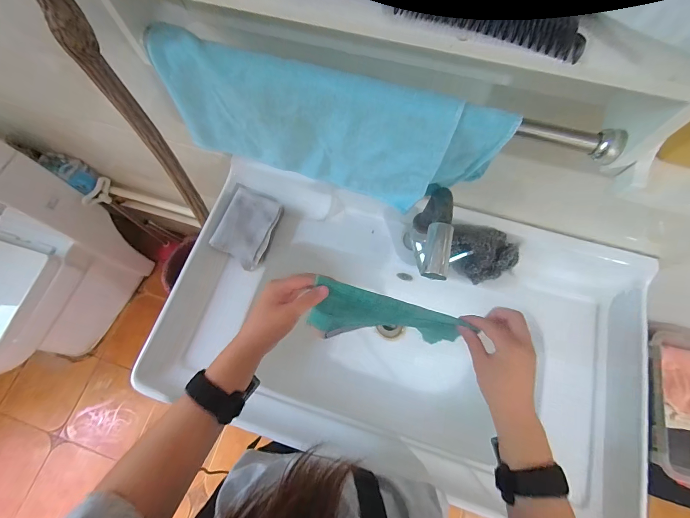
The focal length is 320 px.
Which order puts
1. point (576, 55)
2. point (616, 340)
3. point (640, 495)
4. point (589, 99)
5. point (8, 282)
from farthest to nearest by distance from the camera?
point (8, 282) → point (616, 340) → point (640, 495) → point (589, 99) → point (576, 55)

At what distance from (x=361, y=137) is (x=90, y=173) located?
1.08m

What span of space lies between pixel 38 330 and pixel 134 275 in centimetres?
35.2

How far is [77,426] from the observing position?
1148 mm

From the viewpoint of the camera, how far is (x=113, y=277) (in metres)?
1.23

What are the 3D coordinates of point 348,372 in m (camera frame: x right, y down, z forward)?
(0.007, 0.228, 0.637)

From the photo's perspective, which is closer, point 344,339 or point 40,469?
point 344,339

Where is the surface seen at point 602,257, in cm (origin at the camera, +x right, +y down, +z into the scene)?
(47.0, -0.2, 57.7)

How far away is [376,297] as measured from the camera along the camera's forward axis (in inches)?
15.78

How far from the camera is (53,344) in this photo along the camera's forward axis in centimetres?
109.1

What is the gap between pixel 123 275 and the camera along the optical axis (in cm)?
126.8

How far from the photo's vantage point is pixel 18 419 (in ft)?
3.74

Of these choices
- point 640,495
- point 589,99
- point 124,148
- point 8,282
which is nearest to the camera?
point 589,99

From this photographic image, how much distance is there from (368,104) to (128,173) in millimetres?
1084

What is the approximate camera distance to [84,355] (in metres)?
1.24

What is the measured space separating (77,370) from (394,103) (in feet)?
5.06

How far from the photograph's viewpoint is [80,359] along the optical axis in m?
1.23

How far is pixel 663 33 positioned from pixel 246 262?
0.58 meters

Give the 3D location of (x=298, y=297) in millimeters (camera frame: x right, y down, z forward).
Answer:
(-56, 46, 380)

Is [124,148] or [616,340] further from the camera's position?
[124,148]

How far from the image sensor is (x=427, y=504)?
0.40m

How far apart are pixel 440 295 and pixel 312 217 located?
1.004ft

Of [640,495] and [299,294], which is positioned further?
[640,495]
